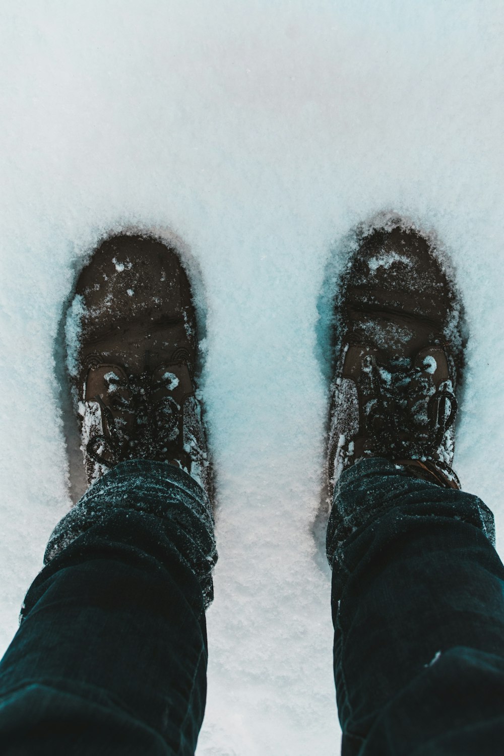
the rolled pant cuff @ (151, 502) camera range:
49.1cm.
